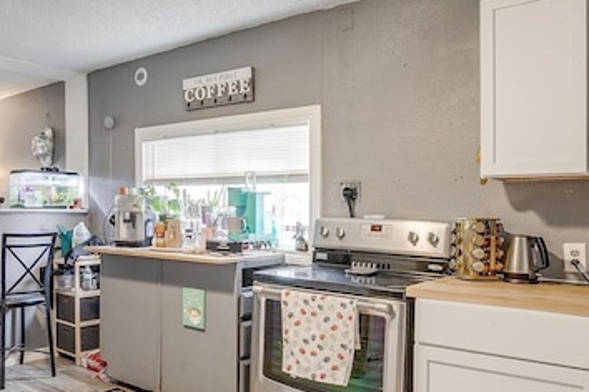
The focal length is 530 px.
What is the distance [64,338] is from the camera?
13.1 feet

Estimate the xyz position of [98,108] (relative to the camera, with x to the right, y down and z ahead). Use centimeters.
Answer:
(-172, -77, 449)

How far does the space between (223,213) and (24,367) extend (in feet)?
6.66

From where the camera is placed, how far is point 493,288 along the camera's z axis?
2.20 metres

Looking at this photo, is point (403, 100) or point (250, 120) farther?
point (250, 120)

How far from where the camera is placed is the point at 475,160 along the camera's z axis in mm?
2766

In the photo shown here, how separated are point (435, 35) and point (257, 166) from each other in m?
1.33

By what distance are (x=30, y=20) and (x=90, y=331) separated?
7.56 ft

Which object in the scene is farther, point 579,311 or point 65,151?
point 65,151

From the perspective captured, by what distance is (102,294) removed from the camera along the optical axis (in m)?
3.51

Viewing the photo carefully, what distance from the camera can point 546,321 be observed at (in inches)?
76.1

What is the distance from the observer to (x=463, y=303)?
6.81ft

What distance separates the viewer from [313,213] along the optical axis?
3274mm

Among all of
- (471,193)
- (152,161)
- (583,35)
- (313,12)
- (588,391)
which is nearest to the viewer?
(588,391)

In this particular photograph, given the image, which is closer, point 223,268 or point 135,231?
point 223,268

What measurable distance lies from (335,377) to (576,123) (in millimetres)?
1384

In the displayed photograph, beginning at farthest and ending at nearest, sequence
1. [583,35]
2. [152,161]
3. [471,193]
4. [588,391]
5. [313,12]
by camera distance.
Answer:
[152,161] → [313,12] → [471,193] → [583,35] → [588,391]

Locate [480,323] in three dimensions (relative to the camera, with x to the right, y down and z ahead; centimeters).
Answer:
(65, 46, 204)

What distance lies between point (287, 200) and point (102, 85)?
84.4 inches

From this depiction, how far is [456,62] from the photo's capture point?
9.28 ft

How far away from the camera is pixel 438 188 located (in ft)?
9.41

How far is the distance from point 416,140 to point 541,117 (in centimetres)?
69

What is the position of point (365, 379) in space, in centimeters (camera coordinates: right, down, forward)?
(28, 76, 225)
